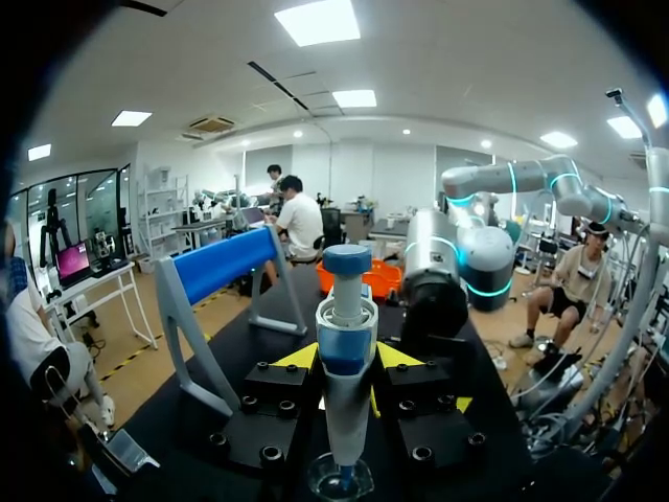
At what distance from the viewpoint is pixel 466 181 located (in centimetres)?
55.7

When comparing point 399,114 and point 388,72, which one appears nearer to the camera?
point 388,72

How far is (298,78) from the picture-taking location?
2011 millimetres

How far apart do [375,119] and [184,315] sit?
414.2cm

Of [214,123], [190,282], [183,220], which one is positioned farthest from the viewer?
[183,220]

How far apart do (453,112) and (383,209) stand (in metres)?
2.936

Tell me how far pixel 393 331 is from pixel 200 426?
0.501m

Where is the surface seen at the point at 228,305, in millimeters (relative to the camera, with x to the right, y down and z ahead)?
(-1243, 466, 2090)

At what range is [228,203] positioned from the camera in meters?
2.563

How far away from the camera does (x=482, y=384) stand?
0.345 metres

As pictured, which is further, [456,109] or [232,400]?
[456,109]

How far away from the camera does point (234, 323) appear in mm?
549

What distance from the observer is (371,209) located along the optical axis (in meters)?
4.373

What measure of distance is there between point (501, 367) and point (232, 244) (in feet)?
5.887

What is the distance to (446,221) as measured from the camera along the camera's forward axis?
39.6 centimetres

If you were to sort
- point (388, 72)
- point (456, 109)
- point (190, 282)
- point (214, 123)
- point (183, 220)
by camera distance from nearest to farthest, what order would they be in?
1. point (190, 282)
2. point (388, 72)
3. point (456, 109)
4. point (214, 123)
5. point (183, 220)

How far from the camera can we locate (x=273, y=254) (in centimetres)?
46.6

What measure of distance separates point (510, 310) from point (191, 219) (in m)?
5.941

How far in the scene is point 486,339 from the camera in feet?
5.247

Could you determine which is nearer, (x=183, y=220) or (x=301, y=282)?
(x=301, y=282)

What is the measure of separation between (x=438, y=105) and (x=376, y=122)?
4.222 ft

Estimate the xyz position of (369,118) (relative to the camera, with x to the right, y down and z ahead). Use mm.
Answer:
(421, -2548, 3347)

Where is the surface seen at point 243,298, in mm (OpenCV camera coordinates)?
(-1146, 409, 2273)
